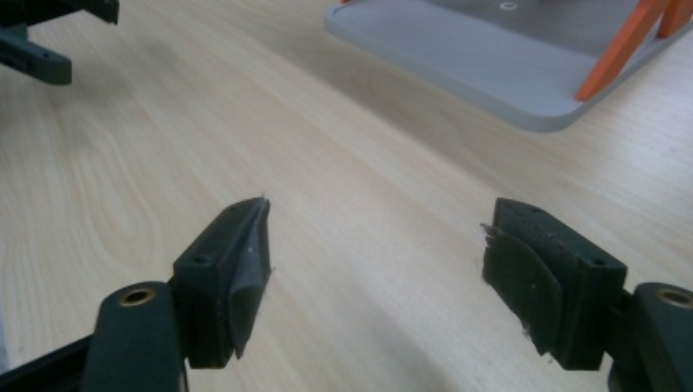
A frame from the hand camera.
The depth of the spot at pixel (128, 151) is 240 millimeters.
The spot at pixel (391, 283) and the spot at pixel (626, 222) are 118 millimeters apart.
Looking through the camera, the spot at pixel (626, 222) is about 170 millimeters away.
Measured in 3D, the distance from the spot at pixel (128, 151) to the spot at pixel (675, 232) is 314 millimeters.
